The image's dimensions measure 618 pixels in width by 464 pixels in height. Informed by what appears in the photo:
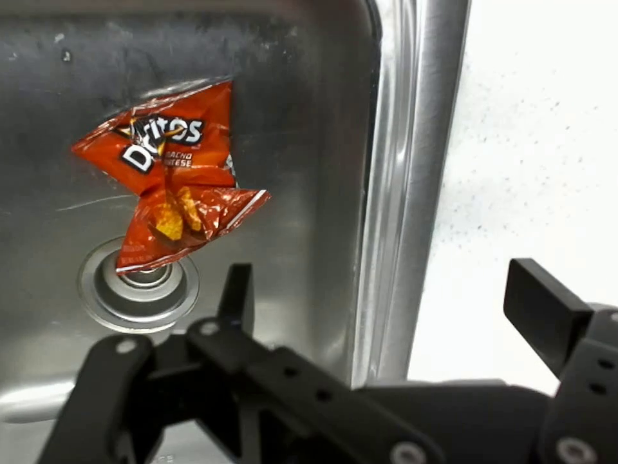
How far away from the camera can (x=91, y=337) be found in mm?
477

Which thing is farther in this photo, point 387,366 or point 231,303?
point 387,366

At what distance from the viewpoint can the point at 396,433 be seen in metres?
0.07

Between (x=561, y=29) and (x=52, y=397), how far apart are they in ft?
1.78

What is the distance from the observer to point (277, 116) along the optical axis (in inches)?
15.82

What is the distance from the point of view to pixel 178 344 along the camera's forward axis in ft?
0.37

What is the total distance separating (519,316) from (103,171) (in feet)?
1.08

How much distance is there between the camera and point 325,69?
385 millimetres

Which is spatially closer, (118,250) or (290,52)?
(290,52)

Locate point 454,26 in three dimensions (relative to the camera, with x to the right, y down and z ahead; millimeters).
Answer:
(83, -117, 269)

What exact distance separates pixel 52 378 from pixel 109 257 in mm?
149

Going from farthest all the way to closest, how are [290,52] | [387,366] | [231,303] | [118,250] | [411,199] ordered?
[118,250]
[387,366]
[290,52]
[411,199]
[231,303]

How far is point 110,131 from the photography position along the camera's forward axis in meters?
0.36

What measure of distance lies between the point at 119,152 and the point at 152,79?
64 millimetres

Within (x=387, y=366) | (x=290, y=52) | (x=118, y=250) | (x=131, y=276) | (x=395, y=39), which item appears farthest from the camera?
(x=131, y=276)

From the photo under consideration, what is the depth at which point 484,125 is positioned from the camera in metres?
0.31

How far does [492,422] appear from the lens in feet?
0.28

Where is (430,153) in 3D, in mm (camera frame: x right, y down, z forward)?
(78, -51, 306)

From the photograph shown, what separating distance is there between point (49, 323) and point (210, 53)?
0.31m

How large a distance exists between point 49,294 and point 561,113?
45.6 cm

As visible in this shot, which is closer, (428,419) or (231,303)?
(428,419)

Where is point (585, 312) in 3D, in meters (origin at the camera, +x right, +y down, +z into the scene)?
(0.071, 0.021, 0.123)

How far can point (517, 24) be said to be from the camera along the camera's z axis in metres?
0.28
